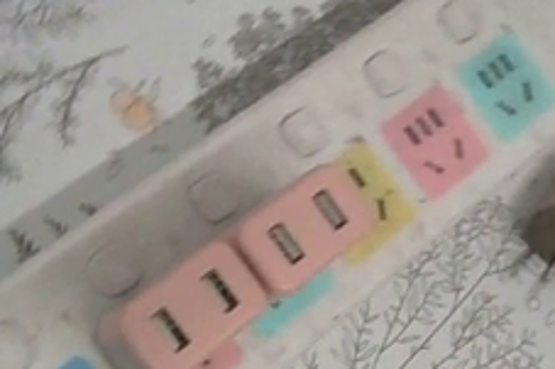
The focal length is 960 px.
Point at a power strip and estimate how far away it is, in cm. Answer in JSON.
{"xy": [433, 142], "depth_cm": 35.7}
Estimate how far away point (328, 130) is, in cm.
34.2
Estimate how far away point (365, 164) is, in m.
0.345
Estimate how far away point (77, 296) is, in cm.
29.9
